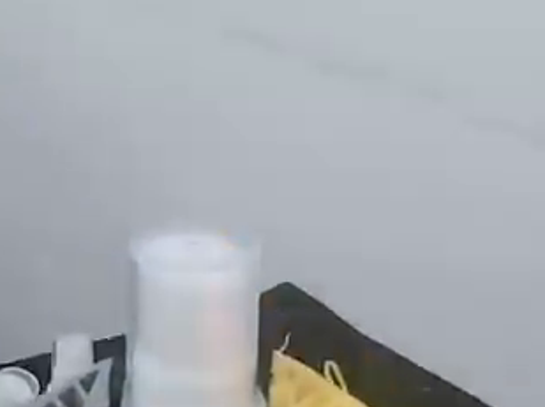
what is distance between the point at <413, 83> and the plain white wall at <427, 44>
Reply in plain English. Straight line: 0.037 meters.
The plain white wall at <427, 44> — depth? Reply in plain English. 0.754 meters, roughly.
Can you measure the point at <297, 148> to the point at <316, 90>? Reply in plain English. Roughly 0.065 meters.
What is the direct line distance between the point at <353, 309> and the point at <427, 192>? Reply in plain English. I get 0.148 meters.
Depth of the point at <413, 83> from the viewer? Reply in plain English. I'd estimate 0.765 meters.
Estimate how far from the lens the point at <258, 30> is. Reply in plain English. It's roughly 0.889 meters from the lens.
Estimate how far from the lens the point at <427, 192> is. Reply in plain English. Depth: 0.765 meters.
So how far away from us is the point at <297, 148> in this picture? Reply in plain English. Its depth is about 0.865 meters.
